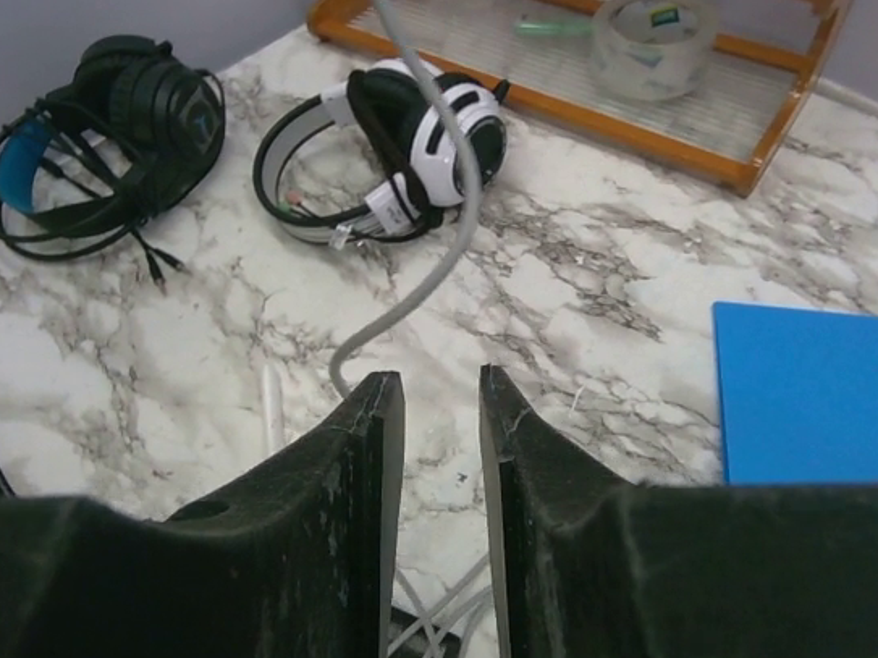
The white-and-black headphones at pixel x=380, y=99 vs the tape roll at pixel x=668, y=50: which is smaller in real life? tape roll
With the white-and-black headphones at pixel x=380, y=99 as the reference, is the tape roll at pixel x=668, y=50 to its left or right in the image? right
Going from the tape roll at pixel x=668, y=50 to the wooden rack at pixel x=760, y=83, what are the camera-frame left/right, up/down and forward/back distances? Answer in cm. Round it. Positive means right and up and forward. +10, -1, +4
